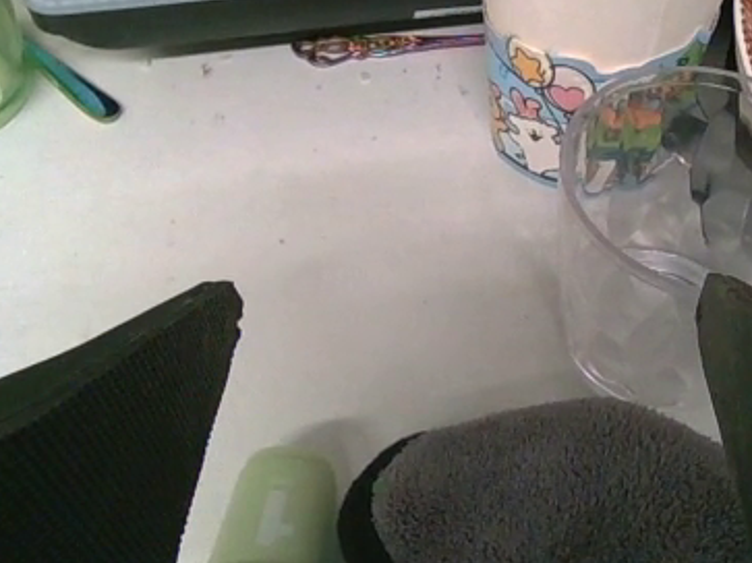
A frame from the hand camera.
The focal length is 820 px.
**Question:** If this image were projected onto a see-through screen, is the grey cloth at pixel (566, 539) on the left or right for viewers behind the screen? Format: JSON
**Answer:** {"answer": "left"}

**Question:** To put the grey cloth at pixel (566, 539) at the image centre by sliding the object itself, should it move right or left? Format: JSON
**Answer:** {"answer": "left"}

